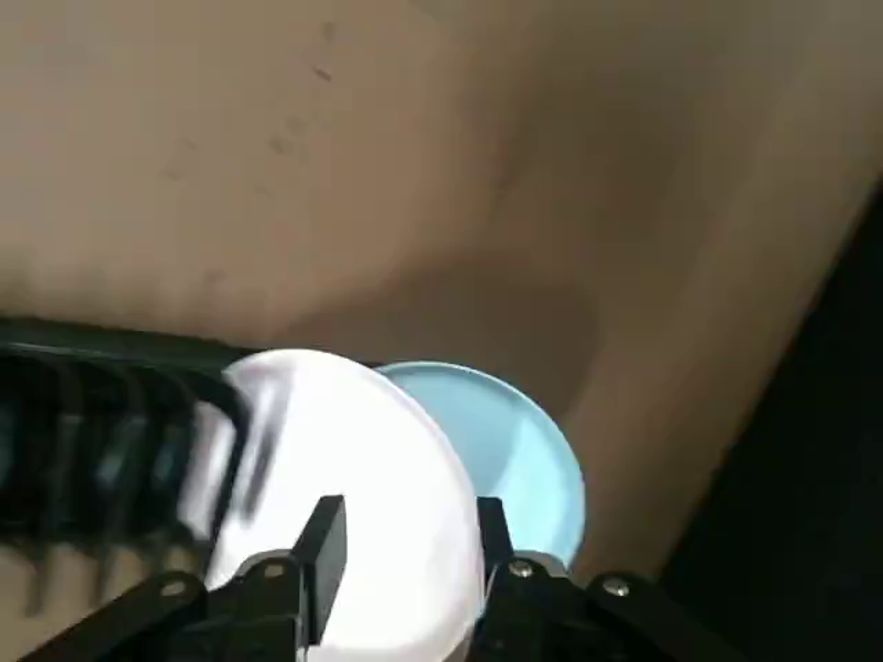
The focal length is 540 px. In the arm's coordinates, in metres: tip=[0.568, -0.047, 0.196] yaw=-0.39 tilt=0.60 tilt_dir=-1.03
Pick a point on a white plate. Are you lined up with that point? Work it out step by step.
White plate: at (353, 437)
Spot straight below the gripper: (269, 300)
Offset right in the picture ≈ 0.017 m
Offset up in the picture ≈ -0.046 m
Picture right, in the arm's axes = (cos(yaw), sin(yaw)) = (cos(-0.39), sin(-0.39)) = (0.925, -0.380)
Picture up, in the arm's axes = (-sin(yaw), cos(yaw)) = (0.380, 0.925)
Move = offset right × picture right + offset up × picture up = 0.017 × (0.925, -0.380) + (-0.046) × (0.380, 0.925) = (-0.002, -0.049) m
New position = tip + move = (0.568, -0.047) + (-0.002, -0.049) = (0.566, -0.096) m
Length of the move = √((-0.002)² + (-0.049)²) = 0.049 m
Lined up (within 0.02 m)? 0.049 ≥ 0.02, so no
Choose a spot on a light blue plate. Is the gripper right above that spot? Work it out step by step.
Light blue plate: at (519, 461)
Spot straight below the gripper: (269, 300)
Offset right in the picture ≈ 0.126 m
Offset up in the picture ≈ -0.110 m
Picture right, in the arm's axes = (cos(yaw), sin(yaw)) = (cos(-0.39), sin(-0.39)) = (0.925, -0.380)
Picture up, in the arm's axes = (-sin(yaw), cos(yaw)) = (0.380, 0.925)
Move = offset right × picture right + offset up × picture up = 0.126 × (0.925, -0.380) + (-0.110) × (0.380, 0.925) = (0.075, -0.150) m
New position = tip + move = (0.568, -0.047) + (0.075, -0.150) = (0.643, -0.197) m
Length of the move = √(0.075² + (-0.150)²) = 0.168 m
Lined up (within 0.02 m)? 0.168 ≥ 0.02, so no
